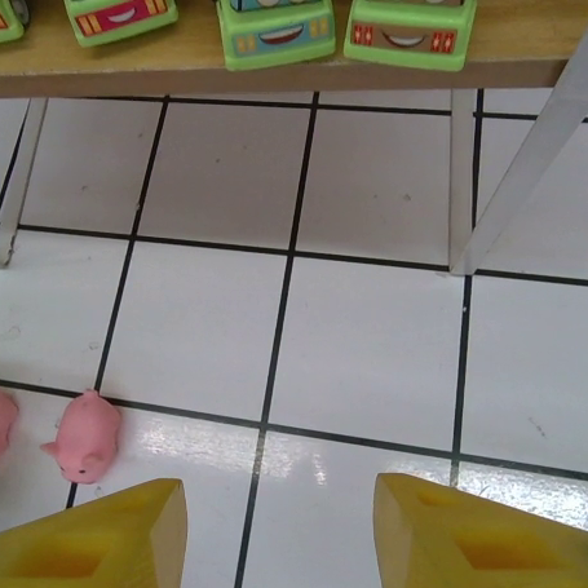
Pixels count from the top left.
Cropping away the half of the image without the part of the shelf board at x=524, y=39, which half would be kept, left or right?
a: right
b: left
a

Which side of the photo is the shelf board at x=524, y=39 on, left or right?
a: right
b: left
a

